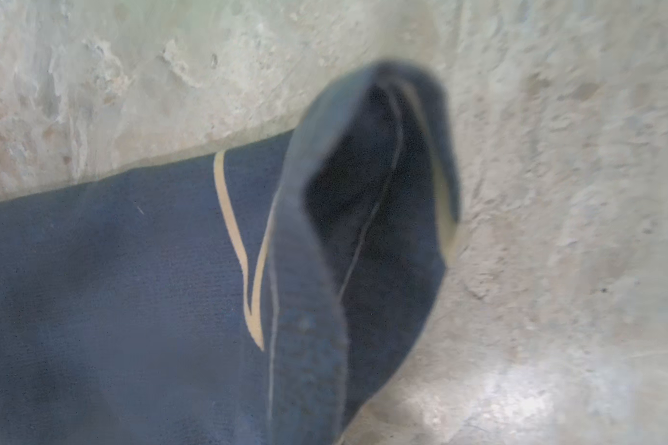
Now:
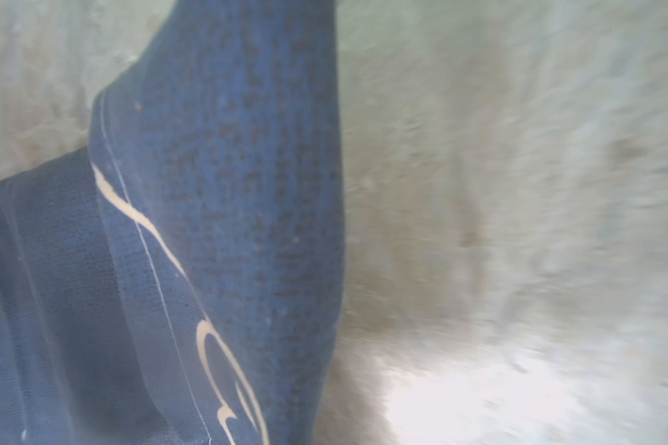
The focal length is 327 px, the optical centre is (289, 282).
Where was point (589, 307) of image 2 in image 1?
[525, 227]
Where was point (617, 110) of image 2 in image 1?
[525, 49]
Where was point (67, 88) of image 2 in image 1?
[35, 78]
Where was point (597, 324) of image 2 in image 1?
[534, 242]
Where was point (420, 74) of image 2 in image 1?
[361, 34]
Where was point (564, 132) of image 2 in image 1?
[486, 73]
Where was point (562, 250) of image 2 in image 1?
[497, 177]
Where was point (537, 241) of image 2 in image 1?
[475, 172]
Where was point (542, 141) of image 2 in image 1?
[469, 82]
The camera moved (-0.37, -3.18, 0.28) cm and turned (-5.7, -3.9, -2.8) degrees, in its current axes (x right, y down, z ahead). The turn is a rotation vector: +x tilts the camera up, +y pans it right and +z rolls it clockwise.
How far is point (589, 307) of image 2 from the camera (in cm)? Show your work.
Same point in image 1: (525, 227)
Lens distortion: small
With the camera's turn undone = (525, 227) rotated by (5.7, 3.9, 2.8) degrees = (570, 202)
Disparity in y = 202 - 307 = -105 px
Pixels from centre = 202 - 282 = -80 px
Depth = (focal length · move down - pixels from centre · move ahead) / disparity = (327 · (-3.18) - (-80) · 0.28) / (-105) = (-1039.86 - (-22.4)) / (-105) = -1017.46 / (-105) = 9.7 cm
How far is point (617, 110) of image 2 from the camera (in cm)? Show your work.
Same point in image 1: (525, 49)
Lens distortion: small, but non-square pixels can throw off triangulation
Depth by eye ≈ 9.0 cm
